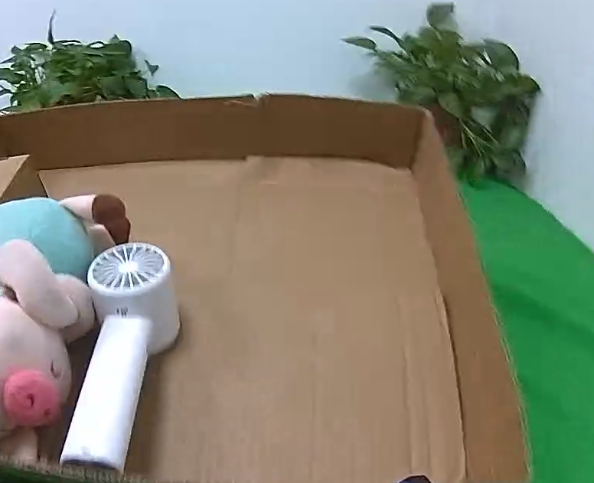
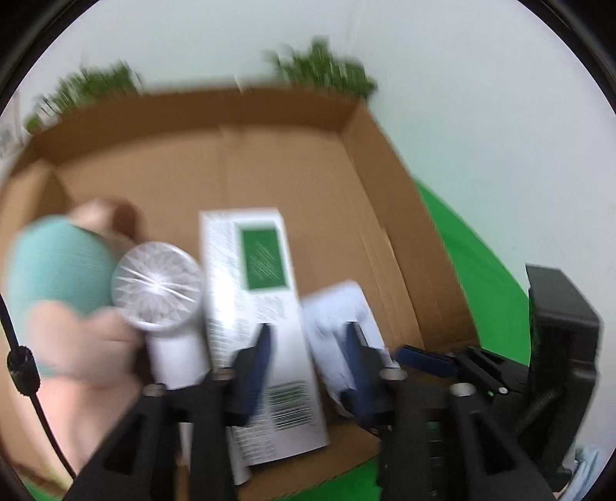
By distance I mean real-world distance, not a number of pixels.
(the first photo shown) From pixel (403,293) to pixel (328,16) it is 117.7 cm.
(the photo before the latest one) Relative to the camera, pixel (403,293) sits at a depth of 42.0 cm.
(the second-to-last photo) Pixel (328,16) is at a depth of 133.8 cm.
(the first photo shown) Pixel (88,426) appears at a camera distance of 25.9 cm.
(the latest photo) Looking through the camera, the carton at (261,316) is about 20.2 cm away.
